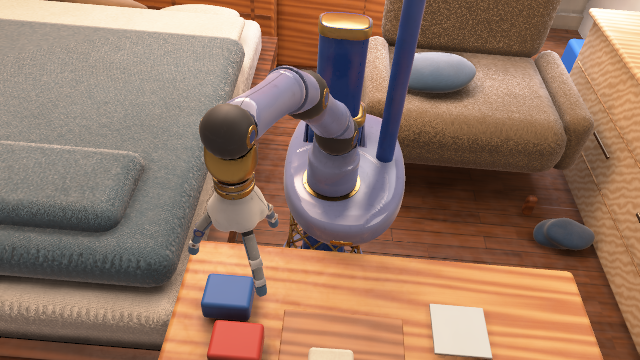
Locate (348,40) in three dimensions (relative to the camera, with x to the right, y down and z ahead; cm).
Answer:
(7.3, -35.9, 132.0)

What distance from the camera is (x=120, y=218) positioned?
1.622 meters

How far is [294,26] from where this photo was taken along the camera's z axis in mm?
3293

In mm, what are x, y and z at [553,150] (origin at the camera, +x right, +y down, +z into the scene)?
(1045, -132, 2295)

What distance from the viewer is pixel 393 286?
1.273 meters

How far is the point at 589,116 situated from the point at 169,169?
70.57 inches

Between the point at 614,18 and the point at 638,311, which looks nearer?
the point at 638,311

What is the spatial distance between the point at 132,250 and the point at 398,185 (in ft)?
2.702

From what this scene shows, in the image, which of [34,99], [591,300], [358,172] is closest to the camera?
[358,172]

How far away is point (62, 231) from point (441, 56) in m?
1.764

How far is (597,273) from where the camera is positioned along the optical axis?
7.803 ft

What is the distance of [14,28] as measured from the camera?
245.7 cm

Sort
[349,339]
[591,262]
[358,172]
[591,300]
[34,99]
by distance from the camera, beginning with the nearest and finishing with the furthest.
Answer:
1. [349,339]
2. [358,172]
3. [34,99]
4. [591,300]
5. [591,262]

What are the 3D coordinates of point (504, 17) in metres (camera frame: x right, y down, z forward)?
(0.908, -0.800, 2.524)

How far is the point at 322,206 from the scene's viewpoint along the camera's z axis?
1.353m

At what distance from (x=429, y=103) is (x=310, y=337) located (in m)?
1.464

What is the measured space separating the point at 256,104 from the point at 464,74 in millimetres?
1834

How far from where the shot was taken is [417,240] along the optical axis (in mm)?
2458

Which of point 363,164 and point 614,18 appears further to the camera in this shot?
point 614,18

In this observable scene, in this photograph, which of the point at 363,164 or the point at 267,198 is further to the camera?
the point at 267,198

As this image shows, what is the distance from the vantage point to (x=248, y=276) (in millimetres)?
1203

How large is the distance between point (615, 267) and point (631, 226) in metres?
0.212

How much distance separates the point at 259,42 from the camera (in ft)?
9.680
